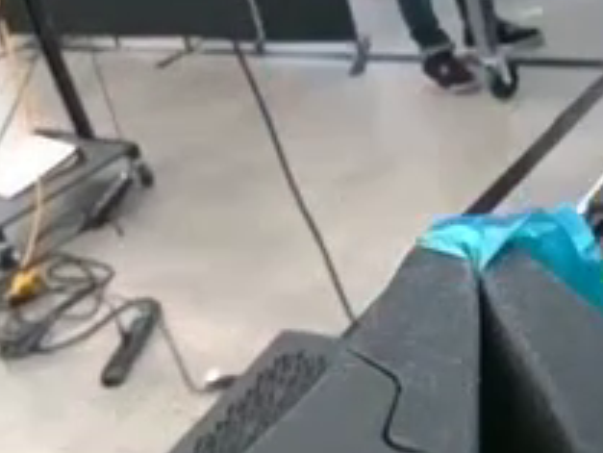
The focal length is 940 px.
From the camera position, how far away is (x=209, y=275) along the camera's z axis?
2.75 meters

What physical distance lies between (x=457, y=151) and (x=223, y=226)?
774mm

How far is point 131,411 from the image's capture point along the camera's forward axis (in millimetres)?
2277

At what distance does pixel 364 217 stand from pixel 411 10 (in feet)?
3.15

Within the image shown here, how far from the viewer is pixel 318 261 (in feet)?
8.70

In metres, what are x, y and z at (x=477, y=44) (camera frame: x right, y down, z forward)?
(0.604, -0.621, 3.108)

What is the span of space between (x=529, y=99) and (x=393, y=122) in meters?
0.48

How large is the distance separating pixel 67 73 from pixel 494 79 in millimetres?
1529

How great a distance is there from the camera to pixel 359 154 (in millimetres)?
3121

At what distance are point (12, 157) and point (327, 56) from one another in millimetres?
1377

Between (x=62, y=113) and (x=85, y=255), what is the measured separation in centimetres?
92.3

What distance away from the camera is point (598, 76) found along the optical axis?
120.21 inches

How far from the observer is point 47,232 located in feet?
10.84

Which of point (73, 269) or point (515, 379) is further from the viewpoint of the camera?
point (73, 269)

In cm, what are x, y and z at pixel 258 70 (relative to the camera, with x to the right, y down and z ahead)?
(-18.4, -70.1, 417.2)

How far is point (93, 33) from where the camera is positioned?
4603mm

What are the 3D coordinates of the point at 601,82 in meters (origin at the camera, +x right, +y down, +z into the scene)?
(0.999, -0.478, 2.992)

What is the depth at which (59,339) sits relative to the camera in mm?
2675

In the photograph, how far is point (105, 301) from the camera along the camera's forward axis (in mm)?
2777
